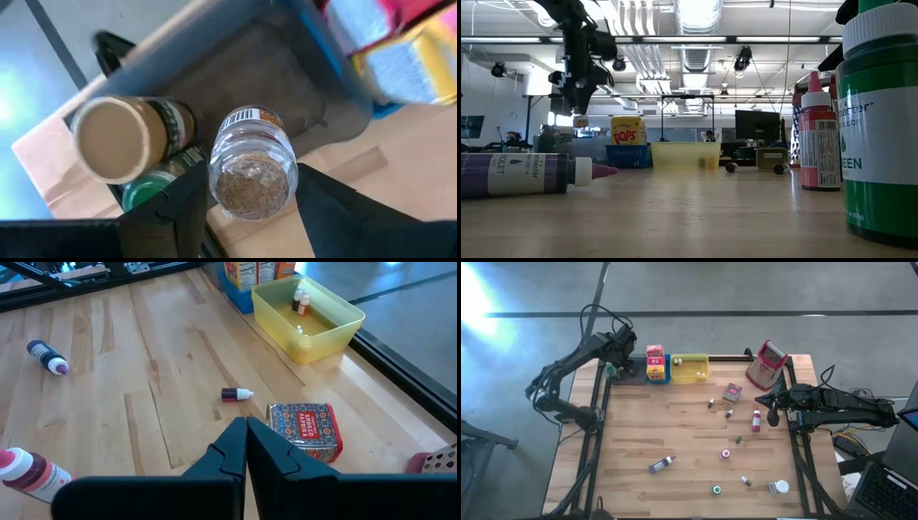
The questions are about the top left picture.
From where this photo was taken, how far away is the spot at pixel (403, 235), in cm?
Estimated at 4.6 centimetres.

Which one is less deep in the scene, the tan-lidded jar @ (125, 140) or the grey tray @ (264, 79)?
It looks like the tan-lidded jar is nearer.

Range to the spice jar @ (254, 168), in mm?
That's 89 millimetres.

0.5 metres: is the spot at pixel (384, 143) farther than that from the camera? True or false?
False

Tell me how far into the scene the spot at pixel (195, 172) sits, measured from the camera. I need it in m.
The camera is 0.092 metres from the spot at pixel (195, 172).

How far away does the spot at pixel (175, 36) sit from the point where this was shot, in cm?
Roughly 24.5 centimetres from the viewpoint.

